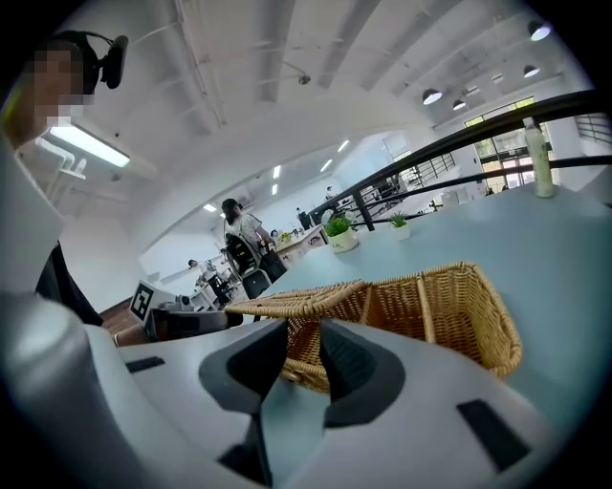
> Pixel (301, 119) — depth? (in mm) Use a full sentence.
The camera sees pixel (301, 119) at a depth of 2523 mm.
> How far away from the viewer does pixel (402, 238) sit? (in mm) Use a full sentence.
Seen from the camera, pixel (402, 238) lies at a depth of 408 mm.
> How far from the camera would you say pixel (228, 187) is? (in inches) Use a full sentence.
The estimated depth of pixel (228, 187) from the camera is 90.6 in.
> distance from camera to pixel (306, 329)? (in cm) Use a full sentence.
From where the picture was taken, pixel (306, 329) is about 27.8 cm away.
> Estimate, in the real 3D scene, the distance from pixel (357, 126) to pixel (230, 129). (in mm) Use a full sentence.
distance from pixel (357, 126) to pixel (230, 129) is roughly 2968 mm
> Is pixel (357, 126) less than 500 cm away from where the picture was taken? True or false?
True
